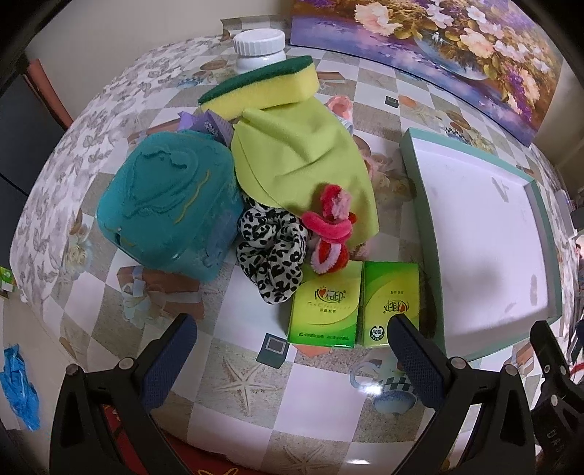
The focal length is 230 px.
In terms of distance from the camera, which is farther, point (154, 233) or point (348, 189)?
point (348, 189)

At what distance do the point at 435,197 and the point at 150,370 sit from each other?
0.858ft

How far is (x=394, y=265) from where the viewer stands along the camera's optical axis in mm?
154

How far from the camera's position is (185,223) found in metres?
0.100

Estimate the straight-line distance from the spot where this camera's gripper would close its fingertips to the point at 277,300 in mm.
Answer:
15

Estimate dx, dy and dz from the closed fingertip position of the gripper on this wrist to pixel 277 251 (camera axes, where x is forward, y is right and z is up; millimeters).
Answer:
(8, -8, 34)

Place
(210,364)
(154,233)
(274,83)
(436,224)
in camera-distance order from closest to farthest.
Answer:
1. (154,233)
2. (274,83)
3. (210,364)
4. (436,224)

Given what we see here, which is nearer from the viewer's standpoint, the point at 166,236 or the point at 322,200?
the point at 166,236

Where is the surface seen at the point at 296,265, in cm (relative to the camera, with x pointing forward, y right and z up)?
(13.4, 0.3, -0.9)

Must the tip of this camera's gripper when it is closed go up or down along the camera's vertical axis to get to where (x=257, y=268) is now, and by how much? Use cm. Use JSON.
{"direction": "up", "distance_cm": 2.2}

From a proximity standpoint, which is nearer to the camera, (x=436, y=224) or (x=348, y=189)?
(x=348, y=189)

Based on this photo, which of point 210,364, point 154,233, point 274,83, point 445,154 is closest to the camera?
point 154,233

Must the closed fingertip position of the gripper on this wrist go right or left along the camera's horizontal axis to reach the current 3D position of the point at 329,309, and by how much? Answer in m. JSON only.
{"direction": "right", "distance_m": 0.026}

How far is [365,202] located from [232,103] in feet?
0.407

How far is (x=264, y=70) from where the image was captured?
134mm

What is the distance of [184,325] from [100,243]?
0.624ft

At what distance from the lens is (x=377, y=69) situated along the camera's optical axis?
0.272 m

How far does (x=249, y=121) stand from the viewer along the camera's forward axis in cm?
14.9

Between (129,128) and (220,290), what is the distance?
0.290 metres

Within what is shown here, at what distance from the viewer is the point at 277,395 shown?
147mm

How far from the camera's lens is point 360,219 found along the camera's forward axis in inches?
5.78

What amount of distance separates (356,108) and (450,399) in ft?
0.975

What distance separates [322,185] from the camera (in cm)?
14.1

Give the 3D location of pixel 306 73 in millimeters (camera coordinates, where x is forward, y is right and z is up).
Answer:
(123, 11, 127)

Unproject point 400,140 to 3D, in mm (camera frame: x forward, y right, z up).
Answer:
(219, 129, 130)

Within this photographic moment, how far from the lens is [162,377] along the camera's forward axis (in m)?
0.065

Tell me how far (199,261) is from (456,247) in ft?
0.744
